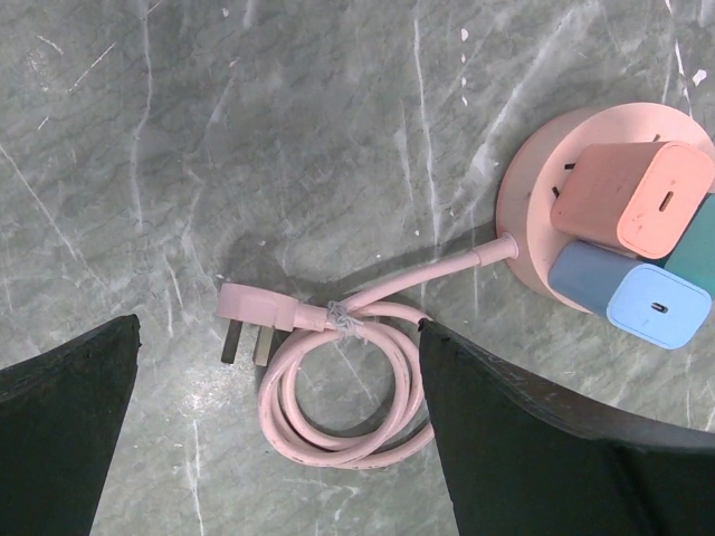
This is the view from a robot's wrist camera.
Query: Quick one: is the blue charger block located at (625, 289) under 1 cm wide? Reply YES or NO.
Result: NO
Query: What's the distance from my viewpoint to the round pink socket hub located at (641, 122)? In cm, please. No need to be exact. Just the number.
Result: 21
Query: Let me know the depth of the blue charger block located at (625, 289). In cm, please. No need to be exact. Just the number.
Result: 19
